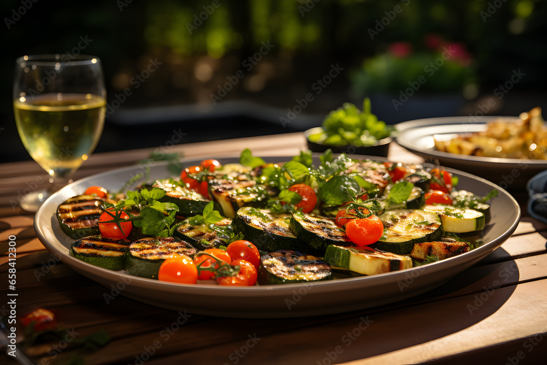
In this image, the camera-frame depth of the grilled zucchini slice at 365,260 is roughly 51.4 cm.
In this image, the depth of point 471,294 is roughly 53.1 cm.
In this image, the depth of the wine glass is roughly 68.8 cm.
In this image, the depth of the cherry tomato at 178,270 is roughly 50.2 cm.
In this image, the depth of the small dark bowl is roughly 83.5 cm.
